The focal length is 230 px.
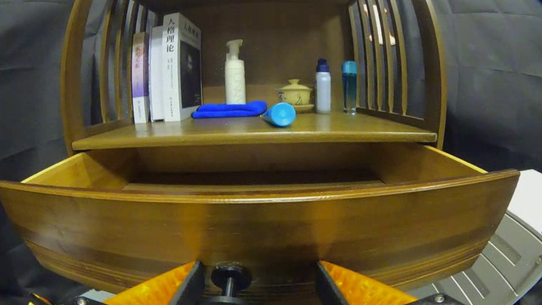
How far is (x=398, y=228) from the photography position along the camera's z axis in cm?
13.6

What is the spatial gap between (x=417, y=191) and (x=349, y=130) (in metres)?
0.170

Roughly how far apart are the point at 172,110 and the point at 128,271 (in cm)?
36.5

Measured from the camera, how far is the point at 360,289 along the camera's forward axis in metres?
0.096

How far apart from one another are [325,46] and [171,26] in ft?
1.300

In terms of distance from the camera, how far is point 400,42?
0.314 m

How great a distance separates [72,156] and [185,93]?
0.273 m

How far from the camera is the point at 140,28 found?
412 mm

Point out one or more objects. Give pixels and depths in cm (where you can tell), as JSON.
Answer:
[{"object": "knob", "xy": [229, 293]}, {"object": "blue cup", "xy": [281, 113], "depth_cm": 29.3}, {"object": "desk", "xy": [252, 131], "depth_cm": 28.0}, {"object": "drawer", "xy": [252, 221], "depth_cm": 12.8}, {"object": "blue cloth", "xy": [229, 109], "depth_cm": 45.7}]

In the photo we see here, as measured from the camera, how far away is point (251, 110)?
0.451 metres

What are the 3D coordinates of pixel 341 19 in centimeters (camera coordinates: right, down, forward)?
(20.3, -43.3, 53.8)

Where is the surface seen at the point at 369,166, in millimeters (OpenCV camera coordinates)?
(203, 31, 451)

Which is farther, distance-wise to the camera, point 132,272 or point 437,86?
point 437,86

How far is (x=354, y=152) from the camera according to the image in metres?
0.447

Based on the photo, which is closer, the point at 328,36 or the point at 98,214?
the point at 98,214

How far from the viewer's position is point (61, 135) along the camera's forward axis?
2.165ft

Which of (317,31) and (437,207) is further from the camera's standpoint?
(317,31)

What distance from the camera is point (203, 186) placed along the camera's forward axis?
1.295 ft
